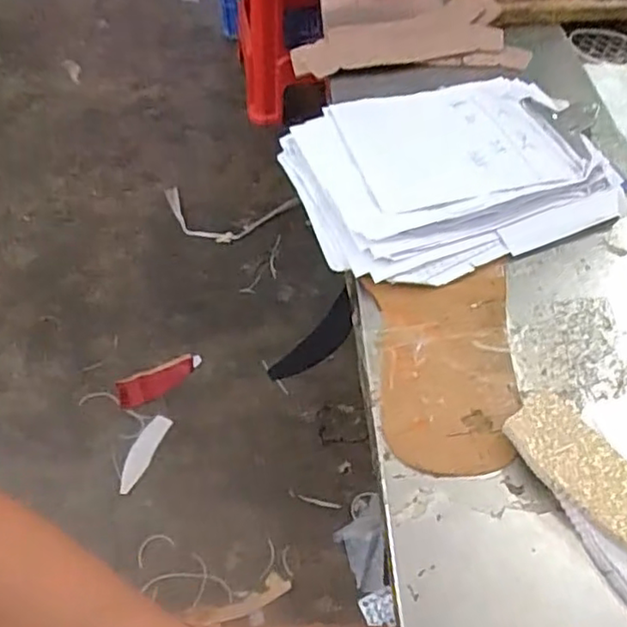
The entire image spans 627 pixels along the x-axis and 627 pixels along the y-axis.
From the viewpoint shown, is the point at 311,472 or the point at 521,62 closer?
the point at 521,62

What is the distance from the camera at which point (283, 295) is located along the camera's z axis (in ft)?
4.560

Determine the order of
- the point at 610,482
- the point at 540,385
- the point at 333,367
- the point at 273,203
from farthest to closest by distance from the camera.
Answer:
1. the point at 273,203
2. the point at 333,367
3. the point at 540,385
4. the point at 610,482

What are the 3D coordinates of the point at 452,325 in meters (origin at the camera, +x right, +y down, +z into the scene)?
(0.088, 0.008, 0.402)

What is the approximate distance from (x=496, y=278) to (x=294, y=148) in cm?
17.4

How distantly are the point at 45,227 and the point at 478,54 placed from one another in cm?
123.2

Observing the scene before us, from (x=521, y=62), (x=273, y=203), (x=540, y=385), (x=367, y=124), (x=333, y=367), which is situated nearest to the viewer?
(x=540, y=385)

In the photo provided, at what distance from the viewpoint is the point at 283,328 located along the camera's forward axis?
52.49 inches

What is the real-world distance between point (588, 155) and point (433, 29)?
22.9cm

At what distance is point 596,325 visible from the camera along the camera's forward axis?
0.399 meters

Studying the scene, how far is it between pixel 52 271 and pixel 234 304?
38.6 cm

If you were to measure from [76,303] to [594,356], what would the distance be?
1.168m

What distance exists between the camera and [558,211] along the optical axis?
1.479 ft

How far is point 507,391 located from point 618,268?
0.443 feet

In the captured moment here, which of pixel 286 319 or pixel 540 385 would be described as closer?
pixel 540 385

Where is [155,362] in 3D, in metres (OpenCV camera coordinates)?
(-0.308, 0.099, 1.289)

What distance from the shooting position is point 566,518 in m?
0.320

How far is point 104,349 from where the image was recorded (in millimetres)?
1296

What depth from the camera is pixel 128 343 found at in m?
1.305

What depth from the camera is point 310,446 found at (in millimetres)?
1155

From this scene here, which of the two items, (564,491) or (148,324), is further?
(148,324)

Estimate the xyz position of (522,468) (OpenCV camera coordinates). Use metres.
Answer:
(0.112, 0.083, 0.338)

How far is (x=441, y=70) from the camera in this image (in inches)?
23.34
